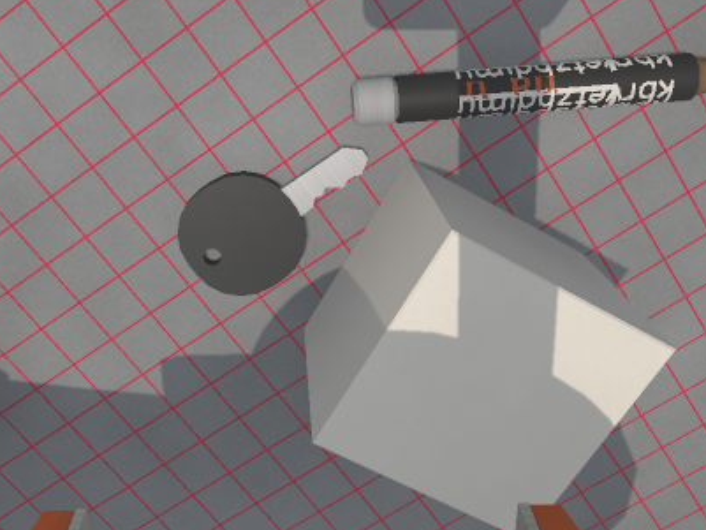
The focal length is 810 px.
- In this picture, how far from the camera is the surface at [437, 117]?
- 164 mm
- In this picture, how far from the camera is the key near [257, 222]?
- 174 mm
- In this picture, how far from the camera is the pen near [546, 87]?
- 162 mm
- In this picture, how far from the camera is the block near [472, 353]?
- 141 mm
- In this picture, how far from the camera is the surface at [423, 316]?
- 138 mm
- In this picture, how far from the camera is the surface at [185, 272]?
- 180 mm
